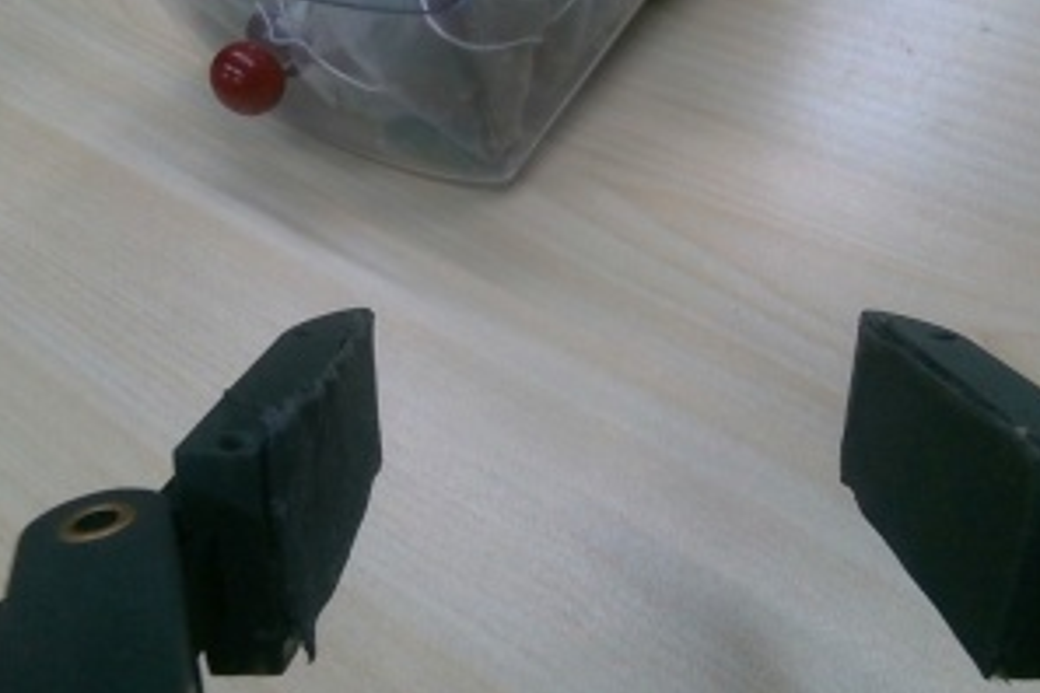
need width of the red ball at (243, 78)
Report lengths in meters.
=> 0.017
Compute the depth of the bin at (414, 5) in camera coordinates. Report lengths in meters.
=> 0.155
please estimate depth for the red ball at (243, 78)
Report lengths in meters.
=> 0.180
